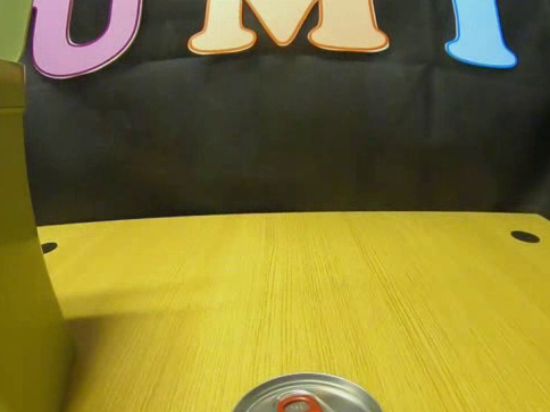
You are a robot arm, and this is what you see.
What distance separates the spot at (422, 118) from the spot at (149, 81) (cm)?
About 49.4 cm apart.
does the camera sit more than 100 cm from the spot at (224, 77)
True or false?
false
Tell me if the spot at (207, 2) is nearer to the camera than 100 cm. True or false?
true
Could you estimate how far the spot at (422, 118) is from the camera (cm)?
Somewhere near 61.3 cm.
